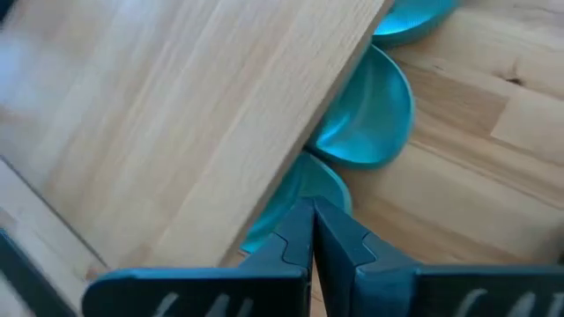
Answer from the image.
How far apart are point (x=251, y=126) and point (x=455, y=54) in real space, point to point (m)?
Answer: 0.209
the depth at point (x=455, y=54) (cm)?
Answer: 24.0
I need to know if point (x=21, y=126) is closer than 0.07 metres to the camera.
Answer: nope
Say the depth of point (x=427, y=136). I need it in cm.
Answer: 23.6
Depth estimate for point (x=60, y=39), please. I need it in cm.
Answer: 16.0
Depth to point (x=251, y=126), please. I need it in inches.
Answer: 4.8
